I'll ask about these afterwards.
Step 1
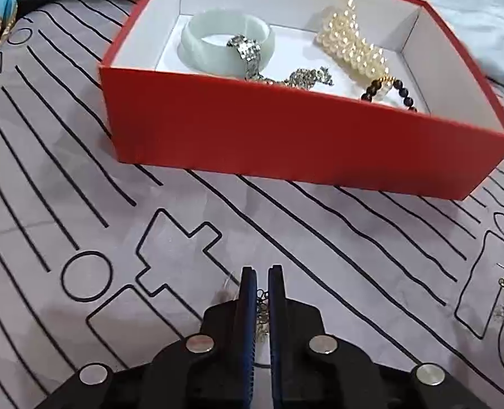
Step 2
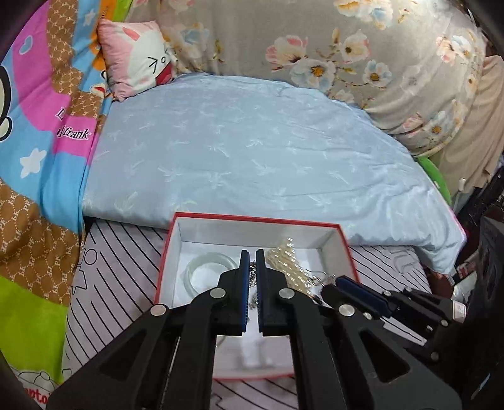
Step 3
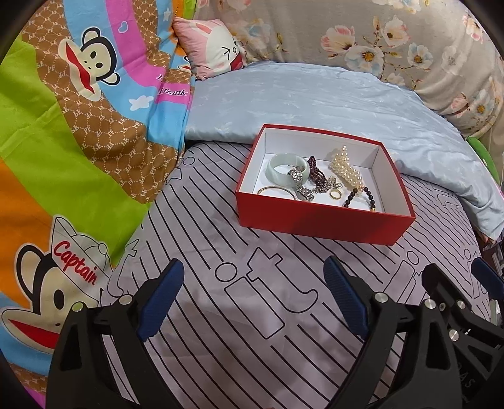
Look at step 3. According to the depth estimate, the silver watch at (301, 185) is 30cm from the camera.
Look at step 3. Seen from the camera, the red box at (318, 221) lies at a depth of 22cm.
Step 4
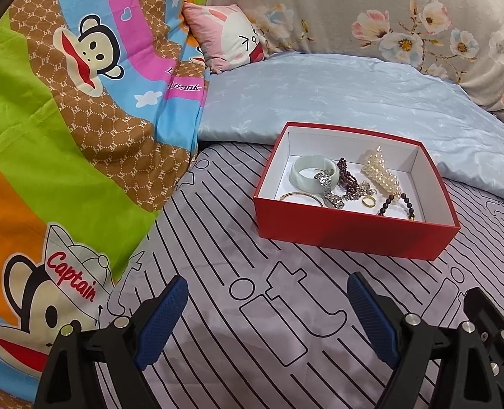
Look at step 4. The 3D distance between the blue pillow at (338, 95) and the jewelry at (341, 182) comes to 32cm.
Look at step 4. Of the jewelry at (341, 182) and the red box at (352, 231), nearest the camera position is the red box.
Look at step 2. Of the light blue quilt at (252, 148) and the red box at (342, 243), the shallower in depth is the red box.
